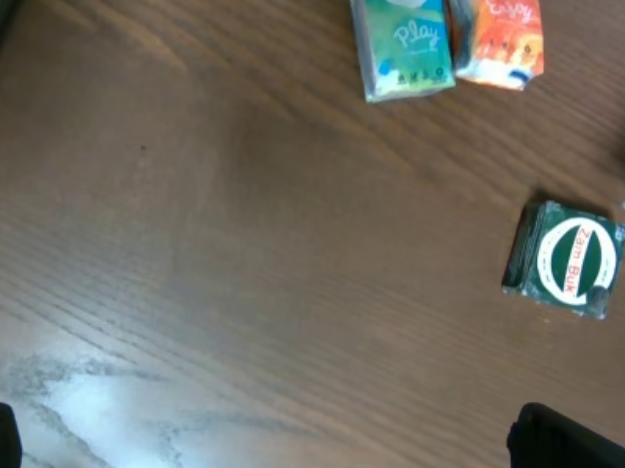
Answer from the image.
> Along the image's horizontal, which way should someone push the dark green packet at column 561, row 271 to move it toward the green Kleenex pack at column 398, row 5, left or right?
left
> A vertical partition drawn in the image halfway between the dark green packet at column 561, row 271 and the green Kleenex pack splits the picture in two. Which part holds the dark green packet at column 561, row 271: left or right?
right
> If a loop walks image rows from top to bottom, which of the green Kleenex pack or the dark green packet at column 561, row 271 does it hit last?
the dark green packet
